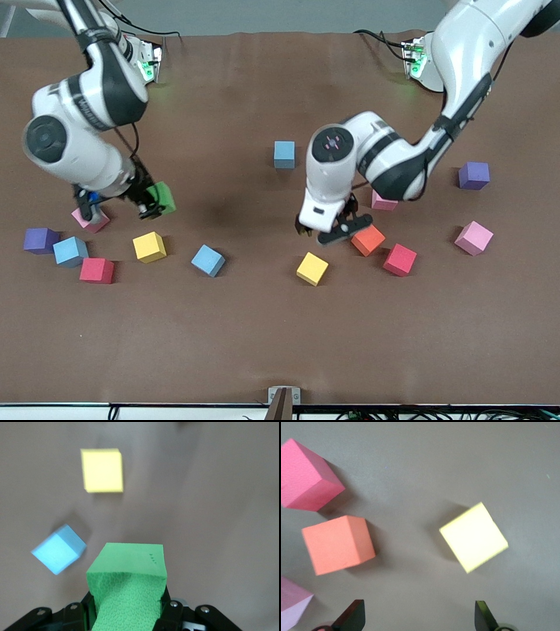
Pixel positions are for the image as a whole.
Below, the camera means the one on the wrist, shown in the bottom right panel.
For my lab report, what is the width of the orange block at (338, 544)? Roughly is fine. around 81 mm
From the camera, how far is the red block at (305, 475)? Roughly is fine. around 226 mm
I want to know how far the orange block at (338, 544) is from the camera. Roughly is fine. around 233 mm
